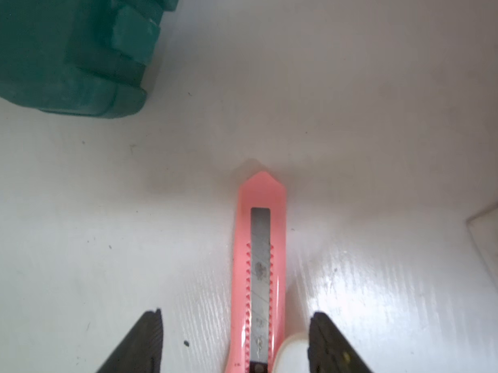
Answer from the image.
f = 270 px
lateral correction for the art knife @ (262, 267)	Right
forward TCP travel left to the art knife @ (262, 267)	4.4 cm
